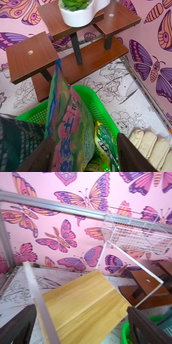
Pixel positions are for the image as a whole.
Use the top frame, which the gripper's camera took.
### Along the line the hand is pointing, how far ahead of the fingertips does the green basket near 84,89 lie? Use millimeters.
The green basket near 84,89 is 211 mm ahead.

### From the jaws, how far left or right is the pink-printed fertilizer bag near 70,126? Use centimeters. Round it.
I'd say 3 cm left.

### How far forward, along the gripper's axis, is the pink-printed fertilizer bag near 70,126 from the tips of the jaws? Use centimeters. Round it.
Around 6 cm forward.

